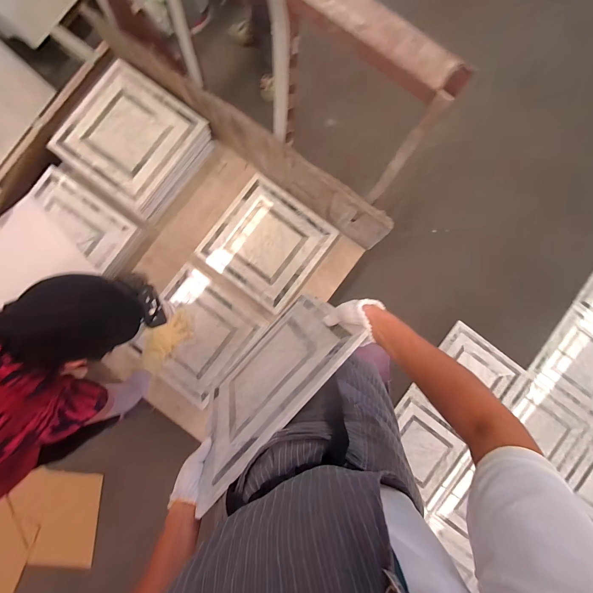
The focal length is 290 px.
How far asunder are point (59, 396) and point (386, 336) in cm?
63.0

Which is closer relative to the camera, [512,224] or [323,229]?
[323,229]

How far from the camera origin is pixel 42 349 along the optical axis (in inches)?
19.99

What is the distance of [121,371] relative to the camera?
112.1 cm

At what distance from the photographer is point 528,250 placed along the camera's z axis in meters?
1.465

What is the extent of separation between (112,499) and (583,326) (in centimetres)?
266.4

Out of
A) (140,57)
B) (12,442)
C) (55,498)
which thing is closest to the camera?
(12,442)

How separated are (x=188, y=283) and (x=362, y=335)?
833 millimetres

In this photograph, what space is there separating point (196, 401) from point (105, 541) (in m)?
1.384

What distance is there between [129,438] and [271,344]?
5.571 ft

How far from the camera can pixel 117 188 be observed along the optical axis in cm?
105.6

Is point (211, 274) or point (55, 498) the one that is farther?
point (55, 498)

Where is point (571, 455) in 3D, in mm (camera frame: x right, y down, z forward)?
(1211, 702, 1288)

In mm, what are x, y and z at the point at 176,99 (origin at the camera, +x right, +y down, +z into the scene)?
(-436, -716, 1062)

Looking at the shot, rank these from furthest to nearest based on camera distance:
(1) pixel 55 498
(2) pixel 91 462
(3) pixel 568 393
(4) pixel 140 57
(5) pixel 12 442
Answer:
1. (2) pixel 91 462
2. (1) pixel 55 498
3. (3) pixel 568 393
4. (4) pixel 140 57
5. (5) pixel 12 442

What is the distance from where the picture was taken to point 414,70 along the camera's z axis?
509mm

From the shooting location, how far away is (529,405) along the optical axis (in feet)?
4.349

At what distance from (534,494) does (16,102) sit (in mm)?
1954

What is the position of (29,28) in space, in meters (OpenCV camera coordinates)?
(-1.133, -1.141, 1.242)

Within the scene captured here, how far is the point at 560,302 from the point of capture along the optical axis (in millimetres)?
1350

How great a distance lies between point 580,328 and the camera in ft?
4.309

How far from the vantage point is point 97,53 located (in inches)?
48.54

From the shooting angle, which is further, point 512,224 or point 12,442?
point 512,224
